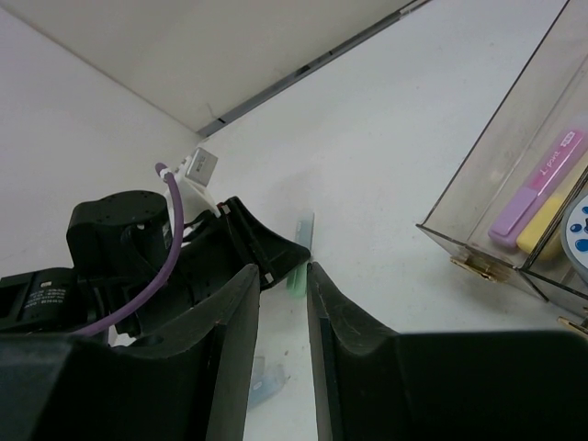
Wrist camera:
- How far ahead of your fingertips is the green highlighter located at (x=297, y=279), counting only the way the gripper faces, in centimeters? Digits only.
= 14.1
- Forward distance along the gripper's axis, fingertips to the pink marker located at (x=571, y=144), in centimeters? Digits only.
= 13.2
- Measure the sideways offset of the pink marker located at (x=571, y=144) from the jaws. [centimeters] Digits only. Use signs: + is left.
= -20.8
